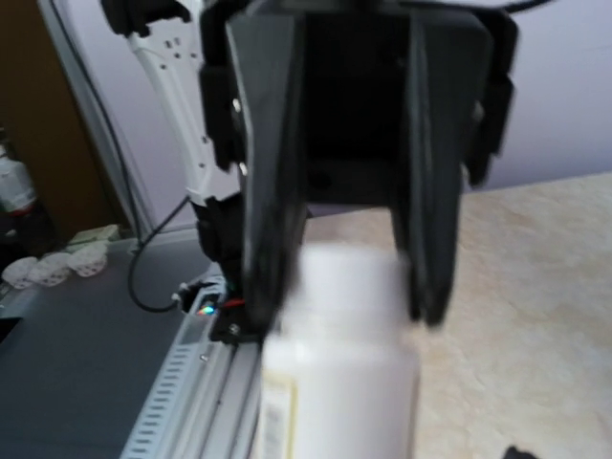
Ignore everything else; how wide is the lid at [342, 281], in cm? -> 1.3 cm.
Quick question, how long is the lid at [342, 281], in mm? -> 21 mm.
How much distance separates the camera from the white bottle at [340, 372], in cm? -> 8.4 cm.
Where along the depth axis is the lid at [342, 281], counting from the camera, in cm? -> 8.7 cm.
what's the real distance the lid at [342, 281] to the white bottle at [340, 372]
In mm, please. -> 16 mm.
